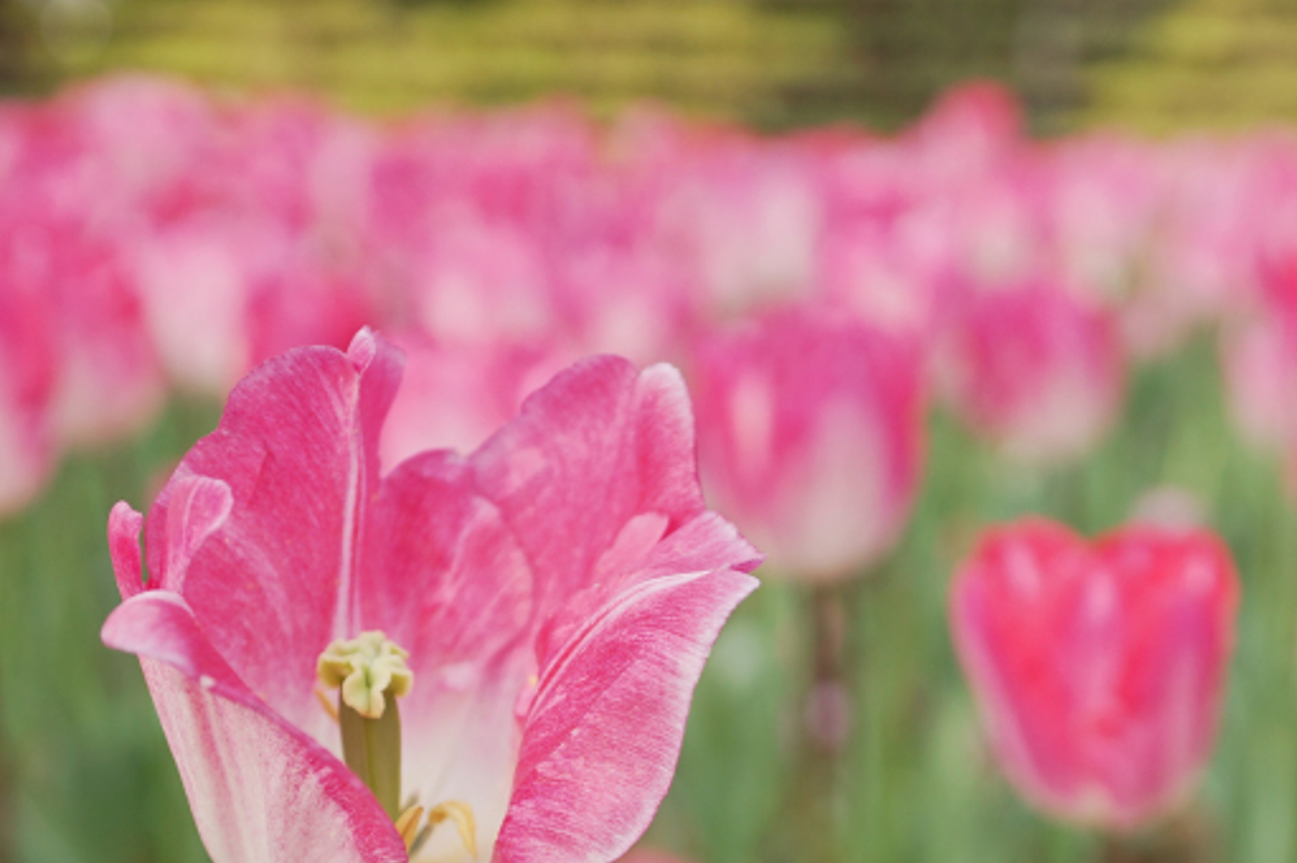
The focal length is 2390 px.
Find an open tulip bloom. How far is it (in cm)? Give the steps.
Pixel: (473, 618)
Edge pixels: (161, 706), (747, 549)
Apparent size = sqrt((747 - 161)^2 + (706 - 549)^2) = 607 px
Actual size ≈ 8.1 cm
Distance from the camera = focal length * actual size / apparent size = 2390 * 8.1 / 607 = 31.9 cm
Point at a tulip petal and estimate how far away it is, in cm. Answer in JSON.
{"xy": [260, 777], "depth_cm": 31.0}
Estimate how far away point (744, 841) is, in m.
0.822
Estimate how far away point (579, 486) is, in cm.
32.4
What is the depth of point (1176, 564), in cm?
49.6
